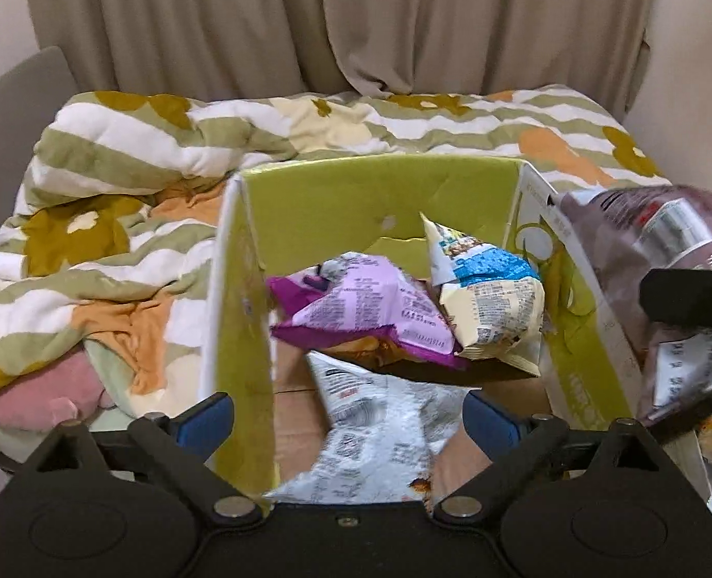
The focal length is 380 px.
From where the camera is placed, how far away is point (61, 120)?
19.33 inches

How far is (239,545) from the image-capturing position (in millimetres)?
48

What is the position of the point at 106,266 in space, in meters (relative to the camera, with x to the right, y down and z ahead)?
(-0.418, -0.043, 0.549)

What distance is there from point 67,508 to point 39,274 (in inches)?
28.53

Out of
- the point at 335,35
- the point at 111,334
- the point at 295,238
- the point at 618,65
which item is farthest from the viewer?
the point at 618,65

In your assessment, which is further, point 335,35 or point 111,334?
point 335,35

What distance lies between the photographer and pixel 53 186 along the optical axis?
55.2 cm

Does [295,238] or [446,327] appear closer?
[446,327]

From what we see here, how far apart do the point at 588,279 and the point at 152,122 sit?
0.733 meters

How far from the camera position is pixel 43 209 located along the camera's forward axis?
1.926 feet

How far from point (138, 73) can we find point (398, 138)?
36.61 inches

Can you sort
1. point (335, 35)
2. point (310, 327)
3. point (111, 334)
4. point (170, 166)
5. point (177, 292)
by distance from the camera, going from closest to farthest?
1. point (310, 327)
2. point (111, 334)
3. point (177, 292)
4. point (170, 166)
5. point (335, 35)

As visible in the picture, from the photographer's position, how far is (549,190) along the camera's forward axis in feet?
0.915

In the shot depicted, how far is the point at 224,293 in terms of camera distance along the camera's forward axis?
20.4cm

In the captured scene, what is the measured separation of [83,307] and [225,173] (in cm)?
43.5

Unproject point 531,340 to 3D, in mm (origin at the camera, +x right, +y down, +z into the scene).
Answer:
(134, 38, 270)

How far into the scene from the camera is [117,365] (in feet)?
1.546

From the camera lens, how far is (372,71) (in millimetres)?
1096

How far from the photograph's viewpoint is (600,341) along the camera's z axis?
0.745ft

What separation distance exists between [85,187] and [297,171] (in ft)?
1.895

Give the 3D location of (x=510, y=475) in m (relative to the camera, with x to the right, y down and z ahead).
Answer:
(0.032, 0.038, 0.068)

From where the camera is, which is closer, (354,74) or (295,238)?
(295,238)

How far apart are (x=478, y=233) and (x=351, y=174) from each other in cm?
13.5
